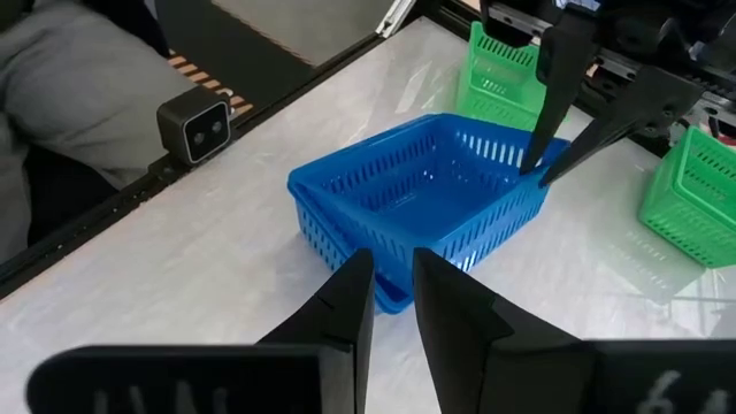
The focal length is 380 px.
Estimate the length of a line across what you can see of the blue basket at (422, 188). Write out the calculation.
Real span ≈ 16.3 cm
Opposite edges: (322, 256), (523, 132)
Apparent span = √((523 - 322)² + (256 - 132)²) = 236 px
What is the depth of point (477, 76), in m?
0.505
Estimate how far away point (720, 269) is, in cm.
41.5
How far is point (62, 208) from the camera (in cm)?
52.3
